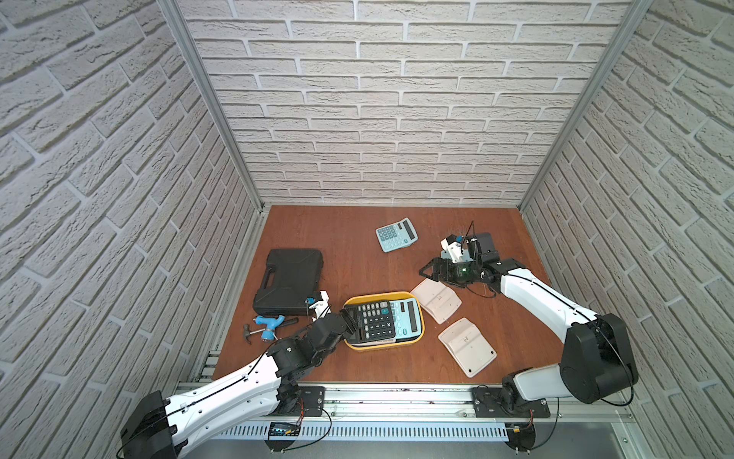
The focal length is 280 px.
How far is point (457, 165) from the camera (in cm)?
111.4
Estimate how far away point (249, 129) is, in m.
0.993
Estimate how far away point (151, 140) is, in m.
0.662
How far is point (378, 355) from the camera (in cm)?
83.2
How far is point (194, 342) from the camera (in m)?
0.844
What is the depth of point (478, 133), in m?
1.004
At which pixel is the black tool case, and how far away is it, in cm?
(291, 275), 94.5 cm
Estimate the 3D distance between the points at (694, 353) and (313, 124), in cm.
116.8
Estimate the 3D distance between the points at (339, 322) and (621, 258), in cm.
78.1
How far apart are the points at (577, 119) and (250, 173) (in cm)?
120.6
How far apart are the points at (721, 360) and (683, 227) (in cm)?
27.0
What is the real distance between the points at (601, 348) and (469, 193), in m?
0.826
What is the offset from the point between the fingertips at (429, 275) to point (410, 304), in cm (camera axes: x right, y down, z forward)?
-5.9, 9.3, 1.1
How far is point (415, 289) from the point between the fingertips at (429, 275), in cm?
12.8
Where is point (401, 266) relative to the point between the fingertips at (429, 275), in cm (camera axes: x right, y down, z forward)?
-7.0, -0.4, 17.7
